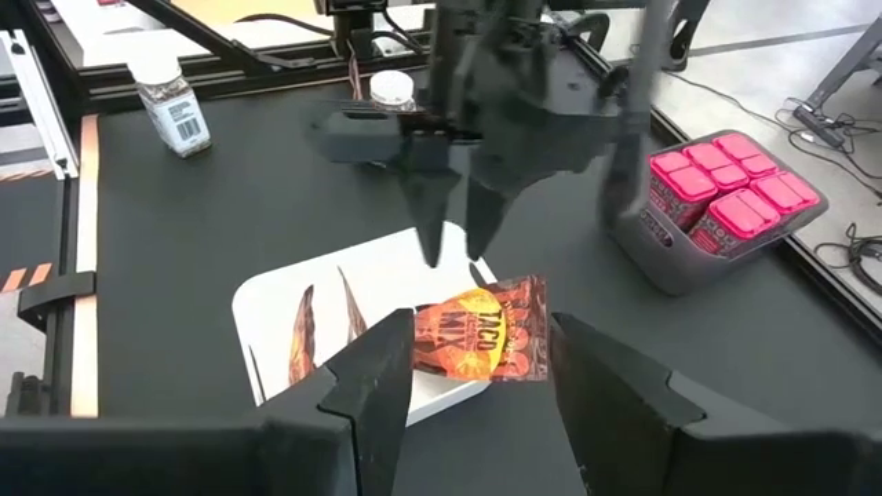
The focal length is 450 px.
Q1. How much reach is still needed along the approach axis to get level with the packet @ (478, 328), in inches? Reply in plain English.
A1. The forward offset of the packet @ (478, 328) from the gripper's fingertips along the approach axis is 8.2 in.

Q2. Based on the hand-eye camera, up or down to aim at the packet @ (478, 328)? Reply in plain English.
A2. From the wrist cam's viewpoint, getting the tool on the packet @ (478, 328) means going down.

